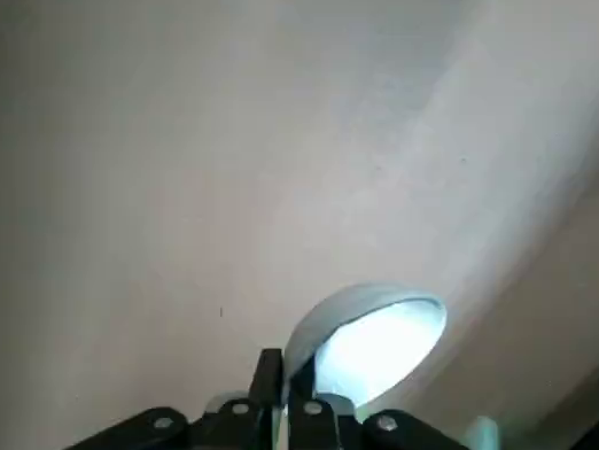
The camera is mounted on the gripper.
Estimate the true distance between the crucible @ (375, 339) and point (215, 69). Measure in cm. No need to be exact. Format: JSON
Answer:
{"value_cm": 20}
Give me the depth of the crucible @ (375, 339). Measure in cm. No need to be exact. Format: JSON
Answer:
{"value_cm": 16}
Distance from camera: which is greater, point (215, 69) or point (387, 333)? Format: JSON
Answer:
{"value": "point (215, 69)"}
Please determine how far apart point (219, 398) and point (347, 362) are. Measure in cm. No need to be exact. Format: JSON
Answer:
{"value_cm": 35}
Looking at this photo, what's the depth of point (347, 362), in cm? No need to be exact. Format: JSON
Answer:
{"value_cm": 16}
What's the z-distance of point (82, 142) from the camera, in cm? No need to be exact. Format: JSON
Answer:
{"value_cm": 28}
I'd like the distance from the camera to point (219, 398). Measure in cm. No need to be exact. Format: JSON
Answer:
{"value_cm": 47}
